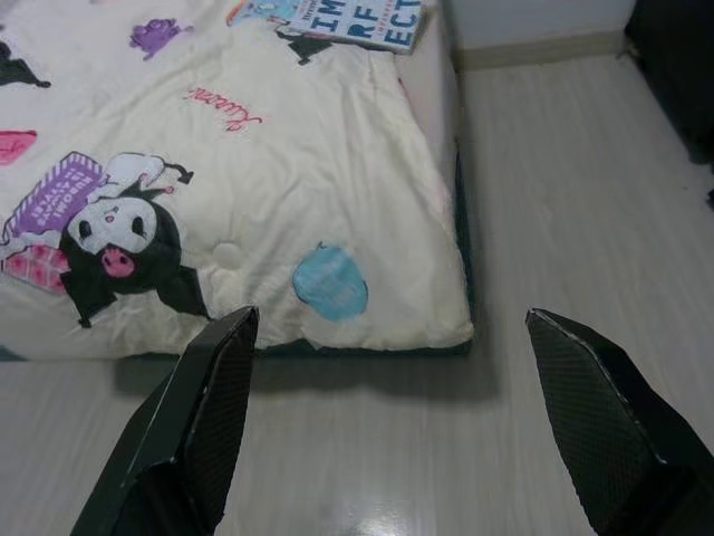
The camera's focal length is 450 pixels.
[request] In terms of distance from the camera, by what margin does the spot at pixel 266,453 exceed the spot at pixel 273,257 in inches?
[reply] 9.7 inches, approximately.
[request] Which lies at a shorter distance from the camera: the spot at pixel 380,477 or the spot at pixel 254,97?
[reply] The spot at pixel 254,97 sits closer.
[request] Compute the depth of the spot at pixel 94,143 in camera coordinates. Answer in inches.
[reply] 24.0 inches or so.
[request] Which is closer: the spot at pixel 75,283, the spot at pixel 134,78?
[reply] The spot at pixel 75,283, by the look of it.
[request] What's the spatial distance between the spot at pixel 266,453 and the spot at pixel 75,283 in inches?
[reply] Just about 16.1 inches.
